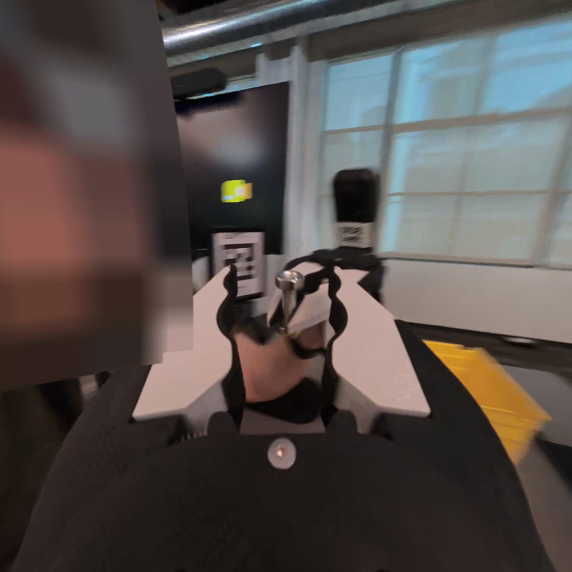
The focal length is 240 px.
As for point [339, 559] and point [473, 163], the farther away is point [473, 163].
Point [9, 454] appears at a camera distance of 0.26 meters.
The photo places point [98, 428] at a depth of 0.06 meters.
The camera is separated from point [252, 204] by 1.57 meters.
In this image, the depth of point [461, 6] is roughly 2.03 meters.
